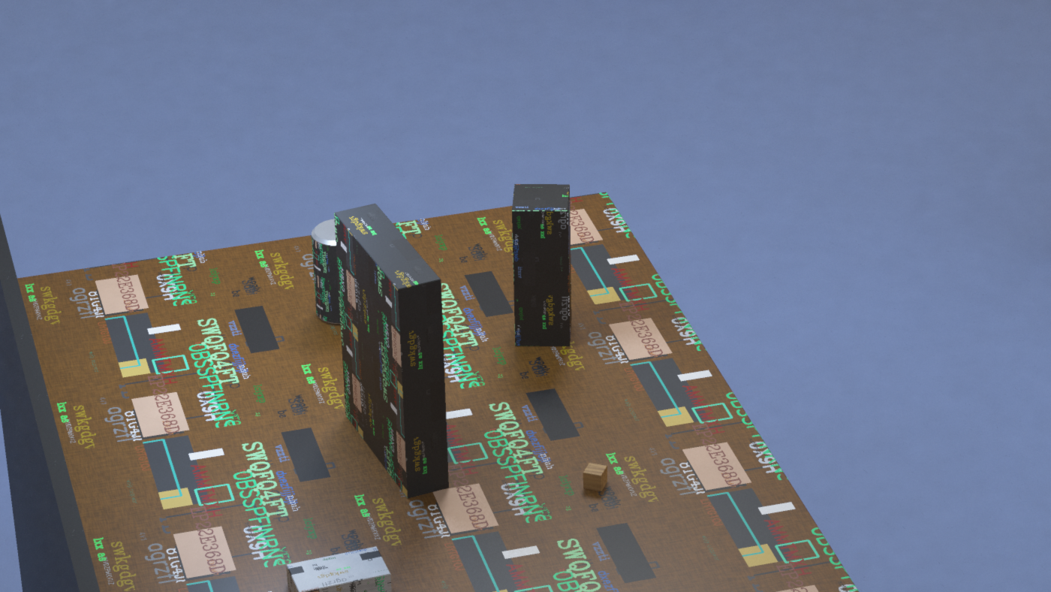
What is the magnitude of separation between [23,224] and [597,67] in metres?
1.23

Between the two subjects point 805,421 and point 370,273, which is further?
point 805,421

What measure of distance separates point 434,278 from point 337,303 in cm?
46.8

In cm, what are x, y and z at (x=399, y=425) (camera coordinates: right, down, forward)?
(-14.4, 14.8, 354.5)

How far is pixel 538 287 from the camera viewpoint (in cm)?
382.8

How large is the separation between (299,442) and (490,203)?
6.677 ft

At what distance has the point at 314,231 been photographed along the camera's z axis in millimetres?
3889

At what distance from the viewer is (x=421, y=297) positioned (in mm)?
3458

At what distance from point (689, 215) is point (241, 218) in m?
0.82

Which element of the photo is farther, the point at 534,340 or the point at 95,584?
the point at 534,340

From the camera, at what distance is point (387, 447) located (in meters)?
3.61

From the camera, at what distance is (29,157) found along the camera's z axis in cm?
588.1

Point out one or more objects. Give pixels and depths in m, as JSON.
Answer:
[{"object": "box", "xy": [392, 349], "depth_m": 3.506}]

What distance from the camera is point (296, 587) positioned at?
339.0 centimetres

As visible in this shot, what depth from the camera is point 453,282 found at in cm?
401.6

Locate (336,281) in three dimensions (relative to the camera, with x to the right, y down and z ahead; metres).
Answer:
(-0.237, -0.018, 3.890)

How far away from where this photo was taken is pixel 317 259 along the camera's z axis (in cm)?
388.9

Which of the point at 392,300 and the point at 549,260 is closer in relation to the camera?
the point at 392,300
